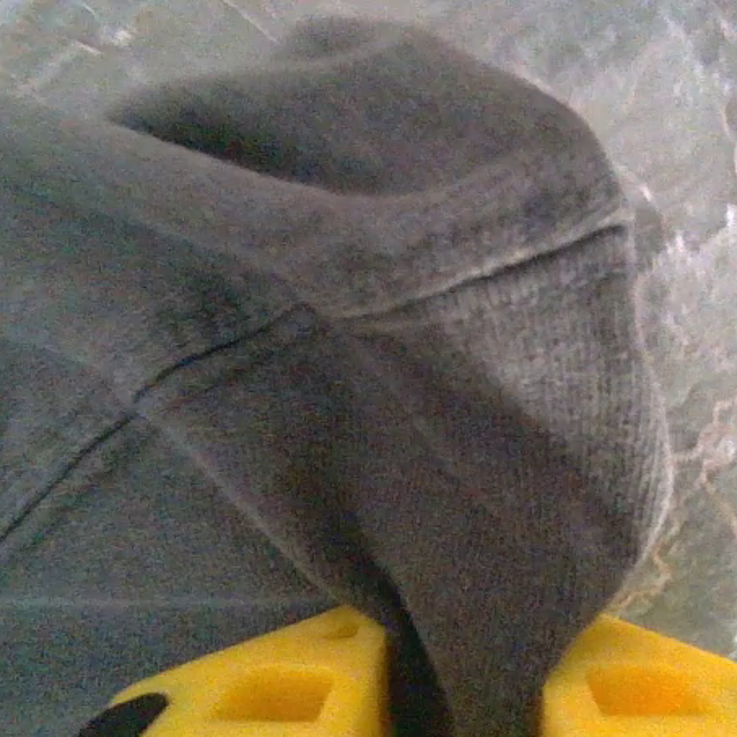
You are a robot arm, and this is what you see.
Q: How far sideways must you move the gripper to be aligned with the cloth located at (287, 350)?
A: 26 mm left
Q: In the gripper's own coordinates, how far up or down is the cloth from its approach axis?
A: 36 mm up
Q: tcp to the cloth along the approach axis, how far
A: 18 mm
